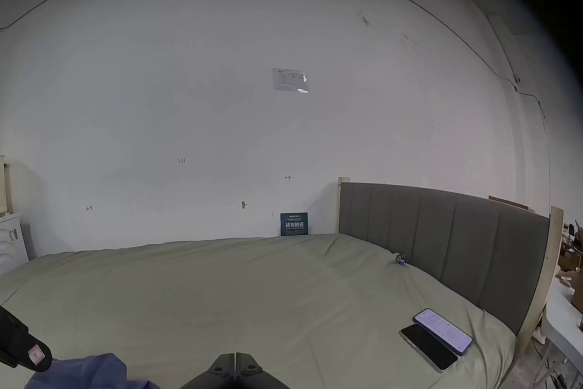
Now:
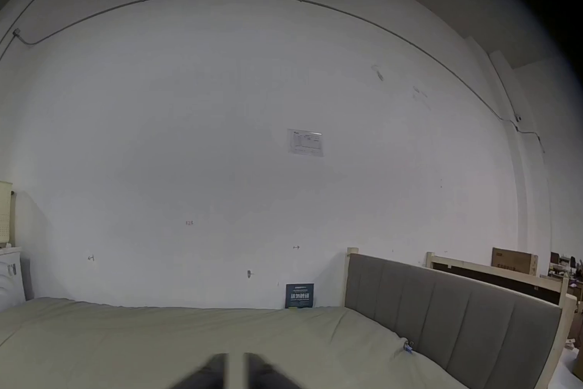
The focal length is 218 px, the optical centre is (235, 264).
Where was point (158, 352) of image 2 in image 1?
[158, 274]
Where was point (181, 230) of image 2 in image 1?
[173, 168]
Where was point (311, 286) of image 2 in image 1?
[305, 215]
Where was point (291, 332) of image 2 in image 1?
[286, 251]
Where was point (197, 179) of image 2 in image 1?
[185, 120]
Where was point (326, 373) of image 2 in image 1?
[320, 278]
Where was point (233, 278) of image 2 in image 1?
[228, 210]
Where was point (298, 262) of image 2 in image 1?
[290, 192]
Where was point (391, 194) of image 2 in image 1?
[379, 129]
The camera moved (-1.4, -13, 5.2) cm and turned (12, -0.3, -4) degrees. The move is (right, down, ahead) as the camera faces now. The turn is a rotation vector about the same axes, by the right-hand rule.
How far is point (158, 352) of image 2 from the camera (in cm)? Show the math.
In image 1: (158, 274)
Lens distortion: too large to triangulate
Estimated depth ≈ 68.7 cm
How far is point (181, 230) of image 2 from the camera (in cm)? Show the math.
In image 1: (173, 168)
Lens distortion: too large to triangulate
Estimated depth ≈ 119.1 cm
